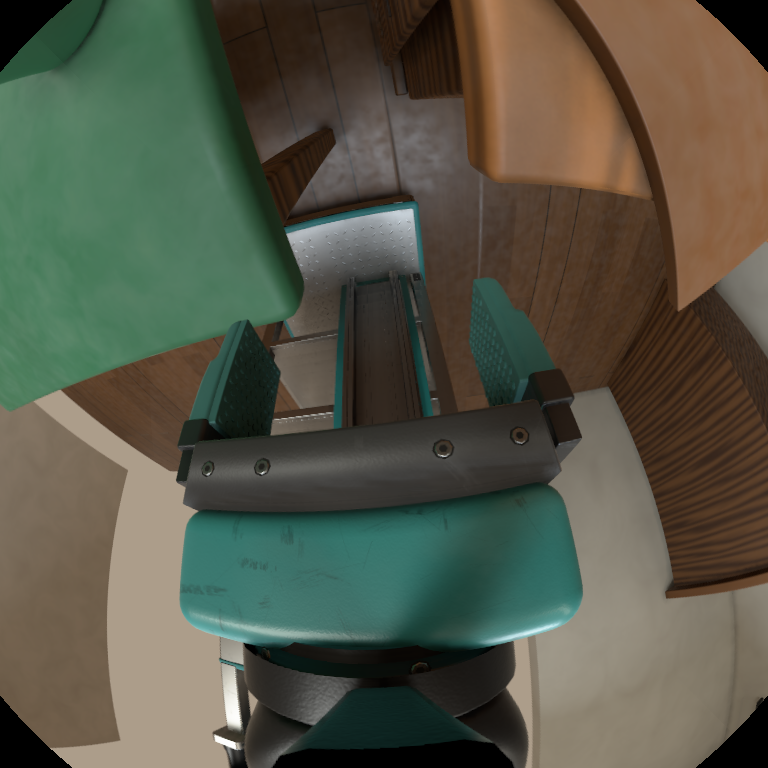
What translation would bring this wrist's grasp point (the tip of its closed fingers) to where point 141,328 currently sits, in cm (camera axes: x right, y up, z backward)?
(-19.3, 2.2, -5.9)

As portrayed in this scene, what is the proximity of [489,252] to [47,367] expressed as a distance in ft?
4.218

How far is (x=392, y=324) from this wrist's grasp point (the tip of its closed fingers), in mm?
701

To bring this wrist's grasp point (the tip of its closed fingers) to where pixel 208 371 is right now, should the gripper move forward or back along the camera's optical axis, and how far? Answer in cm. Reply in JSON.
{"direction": "back", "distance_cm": 2.8}

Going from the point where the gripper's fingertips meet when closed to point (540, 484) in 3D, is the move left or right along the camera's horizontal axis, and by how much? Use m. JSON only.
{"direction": "right", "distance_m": 0.043}

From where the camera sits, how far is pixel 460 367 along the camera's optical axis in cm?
160.3

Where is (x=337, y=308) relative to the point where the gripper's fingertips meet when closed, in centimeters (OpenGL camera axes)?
(-16.2, 25.3, -93.4)

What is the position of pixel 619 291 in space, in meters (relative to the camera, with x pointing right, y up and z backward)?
(1.233, 0.484, -1.167)

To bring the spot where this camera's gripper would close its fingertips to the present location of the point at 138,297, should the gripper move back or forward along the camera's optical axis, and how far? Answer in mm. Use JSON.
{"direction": "forward", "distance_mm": 36}

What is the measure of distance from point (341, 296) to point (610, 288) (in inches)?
52.19

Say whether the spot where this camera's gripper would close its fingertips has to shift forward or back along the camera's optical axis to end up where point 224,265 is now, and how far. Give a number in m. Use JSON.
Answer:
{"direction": "forward", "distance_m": 0.031}

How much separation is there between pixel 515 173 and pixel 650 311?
1.918m

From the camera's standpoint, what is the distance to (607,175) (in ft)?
0.375

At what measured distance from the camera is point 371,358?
751 millimetres

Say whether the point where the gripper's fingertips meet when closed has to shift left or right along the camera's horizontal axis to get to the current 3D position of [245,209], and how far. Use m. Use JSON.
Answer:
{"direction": "left", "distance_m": 0.070}

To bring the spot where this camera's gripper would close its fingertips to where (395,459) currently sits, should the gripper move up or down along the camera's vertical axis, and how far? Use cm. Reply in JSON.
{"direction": "down", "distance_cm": 4.1}

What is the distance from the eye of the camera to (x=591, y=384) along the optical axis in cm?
184.2

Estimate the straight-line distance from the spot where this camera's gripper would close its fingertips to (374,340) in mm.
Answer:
666

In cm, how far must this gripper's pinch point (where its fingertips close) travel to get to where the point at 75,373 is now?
36.6

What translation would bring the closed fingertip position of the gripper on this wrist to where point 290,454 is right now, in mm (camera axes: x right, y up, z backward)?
(-14, -41, 61)
